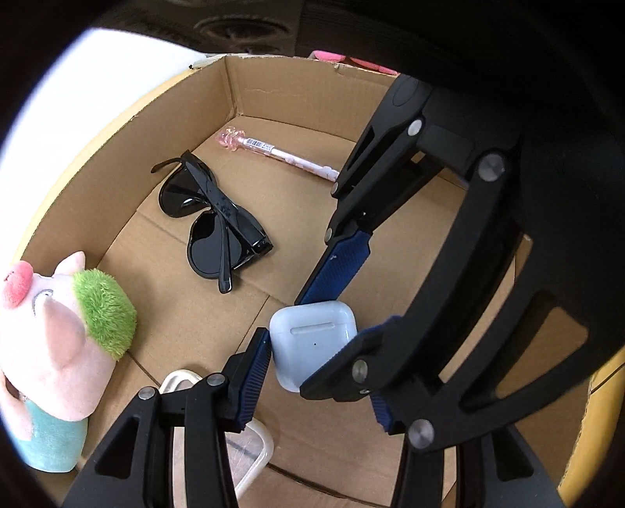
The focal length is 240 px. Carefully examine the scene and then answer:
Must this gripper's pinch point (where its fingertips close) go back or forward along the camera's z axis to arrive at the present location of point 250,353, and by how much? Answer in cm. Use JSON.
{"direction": "back", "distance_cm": 3.5}

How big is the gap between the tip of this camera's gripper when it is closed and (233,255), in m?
0.066

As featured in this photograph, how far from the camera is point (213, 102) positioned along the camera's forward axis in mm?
195

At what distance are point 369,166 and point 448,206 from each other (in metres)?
0.115

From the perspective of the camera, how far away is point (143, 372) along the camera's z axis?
12.1cm

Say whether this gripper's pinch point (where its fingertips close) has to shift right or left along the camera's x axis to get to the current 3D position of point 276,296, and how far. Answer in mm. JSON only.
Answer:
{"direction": "left", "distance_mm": 22}

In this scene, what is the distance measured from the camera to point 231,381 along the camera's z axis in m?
0.077

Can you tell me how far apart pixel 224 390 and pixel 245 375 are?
11 millimetres

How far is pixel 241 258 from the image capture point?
141mm

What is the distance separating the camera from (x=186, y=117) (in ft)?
0.585

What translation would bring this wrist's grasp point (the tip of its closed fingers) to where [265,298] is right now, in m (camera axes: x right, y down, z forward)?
(-0.029, -0.018, 0.013)

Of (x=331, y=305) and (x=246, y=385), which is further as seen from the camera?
(x=331, y=305)

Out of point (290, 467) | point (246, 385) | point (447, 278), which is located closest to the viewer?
point (447, 278)

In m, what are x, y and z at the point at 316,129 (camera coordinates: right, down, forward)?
(0.003, -0.144, 0.216)

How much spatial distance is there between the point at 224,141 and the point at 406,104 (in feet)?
0.631

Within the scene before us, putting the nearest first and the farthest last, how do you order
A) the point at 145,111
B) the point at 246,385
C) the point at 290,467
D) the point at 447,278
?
the point at 447,278
the point at 246,385
the point at 290,467
the point at 145,111

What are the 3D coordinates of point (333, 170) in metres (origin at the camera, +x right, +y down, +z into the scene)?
(0.015, -0.077, 0.174)

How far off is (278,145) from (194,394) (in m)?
0.215

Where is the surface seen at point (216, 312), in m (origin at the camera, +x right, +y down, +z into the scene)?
(-0.060, 0.026, 0.140)

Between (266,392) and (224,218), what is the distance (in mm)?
106

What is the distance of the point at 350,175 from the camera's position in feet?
0.351

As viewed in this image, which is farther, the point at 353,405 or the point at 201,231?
the point at 201,231

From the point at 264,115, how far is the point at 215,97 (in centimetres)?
6.1

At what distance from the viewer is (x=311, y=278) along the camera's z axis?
117 millimetres

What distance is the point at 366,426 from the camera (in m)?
0.111

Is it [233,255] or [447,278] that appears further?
[233,255]

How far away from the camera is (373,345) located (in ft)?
0.214
